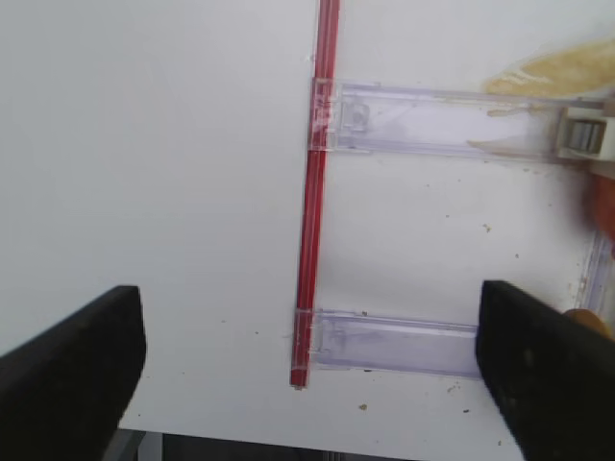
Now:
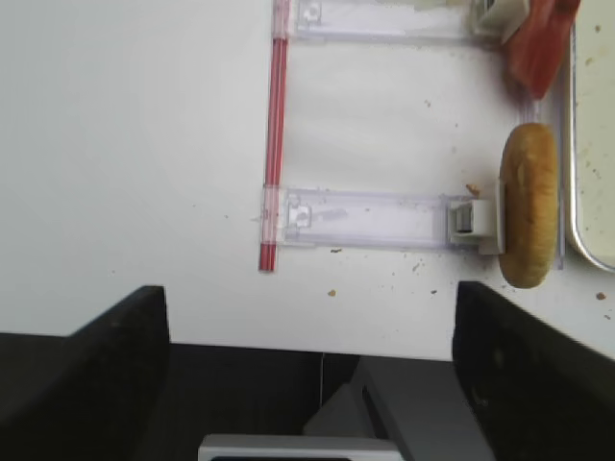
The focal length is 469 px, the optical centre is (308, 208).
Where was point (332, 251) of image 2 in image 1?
[365, 370]
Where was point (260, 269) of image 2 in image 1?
[291, 384]
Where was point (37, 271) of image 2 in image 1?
hidden
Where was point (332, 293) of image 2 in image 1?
[364, 407]
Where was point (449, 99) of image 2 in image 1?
[513, 224]
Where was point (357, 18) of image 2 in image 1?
[413, 122]
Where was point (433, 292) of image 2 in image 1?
[466, 411]
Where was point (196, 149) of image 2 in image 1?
[223, 267]
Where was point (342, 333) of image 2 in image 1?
[372, 441]
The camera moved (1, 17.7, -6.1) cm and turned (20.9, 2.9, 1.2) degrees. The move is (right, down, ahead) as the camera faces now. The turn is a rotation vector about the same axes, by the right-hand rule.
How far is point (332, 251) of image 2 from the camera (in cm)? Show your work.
In image 1: (365, 370)
Lens distortion: small
Corrected for the turn = (365, 370) rotated by (-20.9, -2.9, -1.2) degrees = (357, 598)
Disparity in y = 598 − 251 = 347 px
Pixels from centre = 598 − 208 = 390 px
Depth = (focal length × move down − pixels from centre × move ahead) / disparity = (469 × 17.7 − 390 × (-6.1)) / 347 = (8301.3 − (-2379)) / 347 = 10680.3 / 347 = 30.8 cm
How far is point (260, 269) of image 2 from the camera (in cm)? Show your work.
In image 1: (291, 384)
Lens distortion: small
Corrected for the turn = (291, 384) rotated by (-20.9, -2.9, -1.2) degrees = (266, 624)
Disparity in y = 624 − 269 = 355 px
Pixels from centre = 624 − 208 = 416 px
Depth = (focal length × move down − pixels from centre × move ahead) / disparity = (469 × 17.7 − 416 × (-6.1)) / 355 = (8301.3 − (-2537.6)) / 355 = 10838.9 / 355 = 30.5 cm
